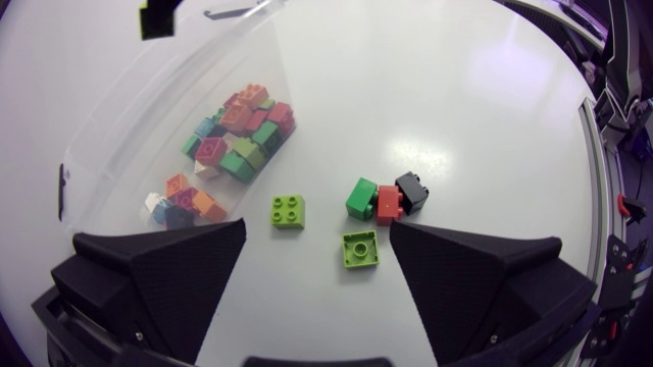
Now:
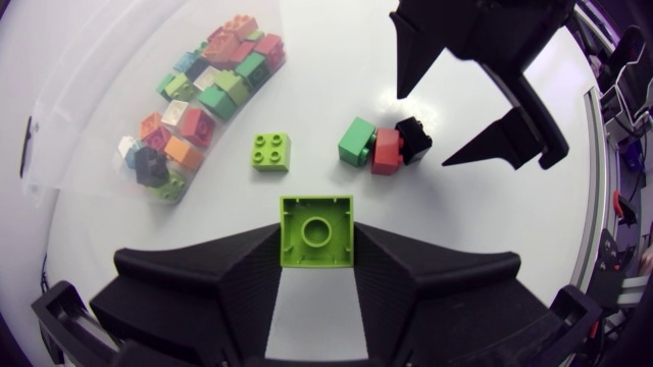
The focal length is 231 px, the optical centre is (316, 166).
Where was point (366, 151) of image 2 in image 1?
[370, 207]
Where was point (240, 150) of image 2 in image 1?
[260, 211]
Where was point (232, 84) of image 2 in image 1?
[249, 151]
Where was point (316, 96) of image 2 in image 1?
[325, 159]
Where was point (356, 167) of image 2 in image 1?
[363, 221]
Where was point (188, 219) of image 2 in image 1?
hidden
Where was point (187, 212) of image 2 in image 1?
hidden
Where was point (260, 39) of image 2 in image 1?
[272, 107]
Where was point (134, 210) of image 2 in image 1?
hidden
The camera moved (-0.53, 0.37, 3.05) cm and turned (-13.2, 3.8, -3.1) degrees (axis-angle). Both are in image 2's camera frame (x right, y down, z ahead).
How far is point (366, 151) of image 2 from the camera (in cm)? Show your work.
Match in image 1: (370, 207)
Lens distortion: small
With the camera's turn undone = (370, 207) rotated by (13.2, -3.8, 3.1) degrees = (353, 156)
Disparity in x = 353 - 366 = -13 px
Pixels from centre = 353 - 316 = 37 px
Depth = (focal length × move right - pixels from centre × move ahead) / disparity = (231 × (-0.53) - 37 × 3.05) / (-13) = (-122.43 - 112.85) / (-13) = -235.28 / (-13) = 18.1 cm
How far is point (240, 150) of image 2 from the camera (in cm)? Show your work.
Match in image 1: (260, 211)
Lens distortion: small
With the camera's turn undone = (260, 211) rotated by (13.2, -3.8, 3.1) degrees = (244, 154)
Disparity in x = 244 - 240 = 4 px, too small to triangulate
Depth ≈ 23.2 cm
